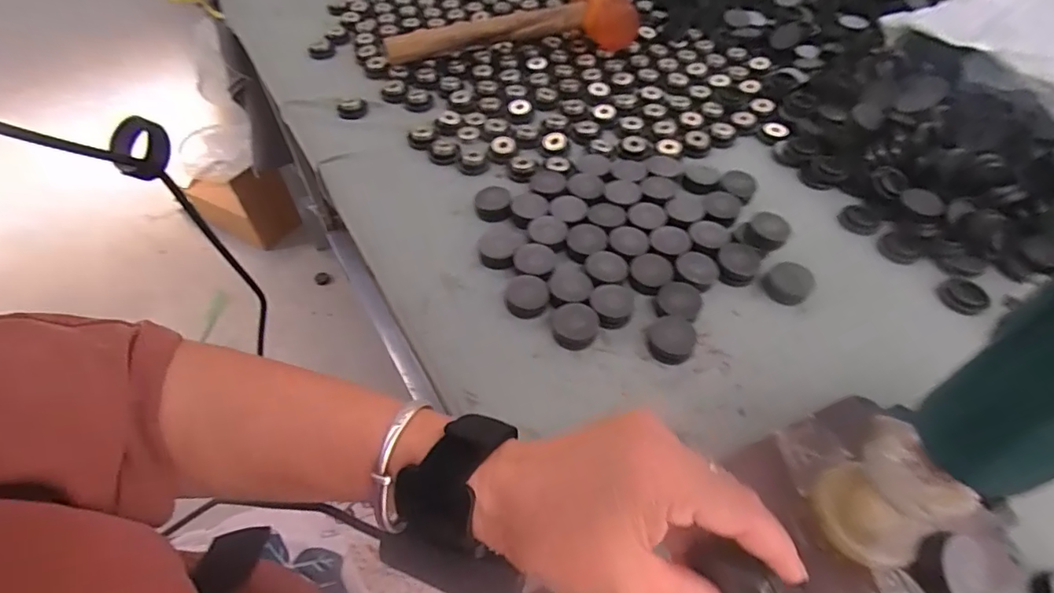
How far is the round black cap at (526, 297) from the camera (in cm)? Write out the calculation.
Edges: (503, 297), (549, 297)
Physical size ≈ 3.6 cm
Size in pixels = 549 − 503 = 46 px
Focal length ≈ 520 px
Distance from the camera = focal length × physical size ÷ size in pixels = 520 × 3.6 ÷ 46 = 40.7 cm
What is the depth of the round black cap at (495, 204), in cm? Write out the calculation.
Edges: (473, 202), (512, 202)
Physical size ≈ 3.4 cm
Size in pixels = 512 − 473 = 39 px
Distance from the camera = focal length × physical size ÷ size in pixels = 520 × 3.4 ÷ 39 = 45.3 cm
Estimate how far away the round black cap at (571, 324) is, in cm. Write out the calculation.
Edges: (550, 326), (599, 326)
Physical size ≈ 3.7 cm
Size in pixels = 599 − 550 = 49 px
Distance from the camera = focal length × physical size ÷ size in pixels = 520 × 3.7 ÷ 49 = 39.3 cm
